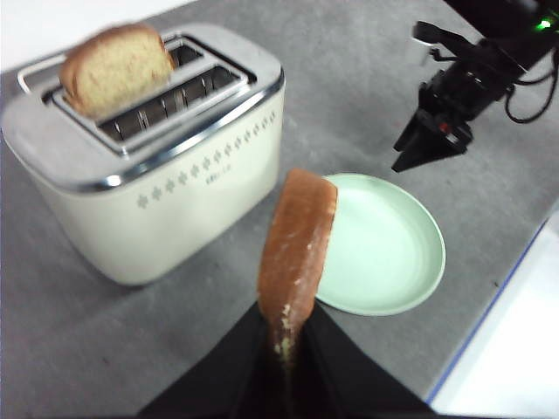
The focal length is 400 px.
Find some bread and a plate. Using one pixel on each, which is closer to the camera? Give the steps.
Bread: at (298, 240), depth ≈ 10.1 cm
Plate: at (392, 262), depth ≈ 48.7 cm
Comparison: 10.1 < 48.7
Closer to the camera: bread
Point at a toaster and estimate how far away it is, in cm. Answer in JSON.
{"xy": [157, 192], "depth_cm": 33.7}
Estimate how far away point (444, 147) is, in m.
0.461
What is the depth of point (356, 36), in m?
0.821
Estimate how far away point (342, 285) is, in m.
0.460
